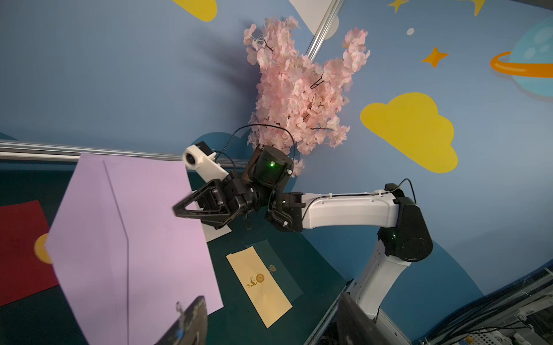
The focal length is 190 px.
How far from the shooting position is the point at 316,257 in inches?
31.90

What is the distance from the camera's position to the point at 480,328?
22.92 inches

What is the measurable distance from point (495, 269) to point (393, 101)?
58.2 centimetres

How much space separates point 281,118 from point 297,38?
1.392ft

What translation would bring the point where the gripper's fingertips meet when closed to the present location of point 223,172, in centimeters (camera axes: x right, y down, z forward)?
(-8.5, -7.5, 23.3)

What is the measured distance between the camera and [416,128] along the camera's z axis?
66.4 centimetres

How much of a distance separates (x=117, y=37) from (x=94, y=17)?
45mm

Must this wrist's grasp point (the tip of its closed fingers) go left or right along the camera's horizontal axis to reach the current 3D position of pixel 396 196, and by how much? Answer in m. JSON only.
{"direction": "right", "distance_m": 0.252}

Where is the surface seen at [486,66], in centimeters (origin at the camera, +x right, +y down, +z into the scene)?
(61.3, -32.9, 55.7)

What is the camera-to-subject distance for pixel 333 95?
2.316 ft

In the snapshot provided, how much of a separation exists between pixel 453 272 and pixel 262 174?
740mm

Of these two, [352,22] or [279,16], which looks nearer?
[279,16]

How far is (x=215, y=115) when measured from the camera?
740 millimetres

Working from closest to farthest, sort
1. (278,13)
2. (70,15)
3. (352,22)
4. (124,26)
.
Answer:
(70,15)
(124,26)
(278,13)
(352,22)

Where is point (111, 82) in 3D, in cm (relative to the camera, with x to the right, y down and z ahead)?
(-40.6, -25.1, 48.6)

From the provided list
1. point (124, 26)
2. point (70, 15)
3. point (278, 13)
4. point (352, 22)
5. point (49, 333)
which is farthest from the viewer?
point (352, 22)

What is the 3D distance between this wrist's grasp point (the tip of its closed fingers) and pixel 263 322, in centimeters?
48.5

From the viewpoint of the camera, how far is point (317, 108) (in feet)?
2.23

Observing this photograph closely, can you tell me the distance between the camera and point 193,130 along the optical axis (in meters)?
0.72

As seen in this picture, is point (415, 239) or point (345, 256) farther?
point (345, 256)

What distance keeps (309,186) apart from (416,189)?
1.351 feet

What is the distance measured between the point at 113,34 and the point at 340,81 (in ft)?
1.88

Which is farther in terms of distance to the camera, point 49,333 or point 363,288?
point 363,288

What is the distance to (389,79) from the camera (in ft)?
2.29

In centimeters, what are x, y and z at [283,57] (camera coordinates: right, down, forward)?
(2.8, -32.0, 50.4)

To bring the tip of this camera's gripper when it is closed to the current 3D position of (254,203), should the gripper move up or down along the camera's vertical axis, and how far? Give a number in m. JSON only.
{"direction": "up", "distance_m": 0.024}

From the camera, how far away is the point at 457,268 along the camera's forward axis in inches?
24.86
